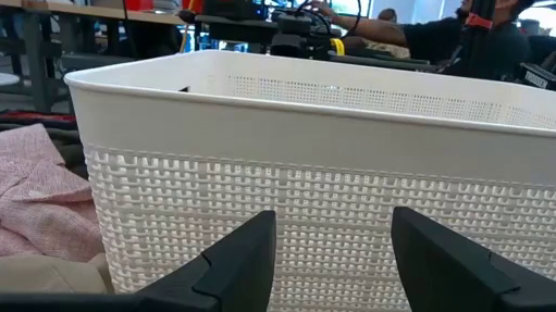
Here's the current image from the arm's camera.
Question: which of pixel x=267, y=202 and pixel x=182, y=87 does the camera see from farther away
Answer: Pixel x=182, y=87

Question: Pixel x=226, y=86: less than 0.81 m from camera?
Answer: Yes

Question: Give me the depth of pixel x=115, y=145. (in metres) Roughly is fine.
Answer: Roughly 0.14 m

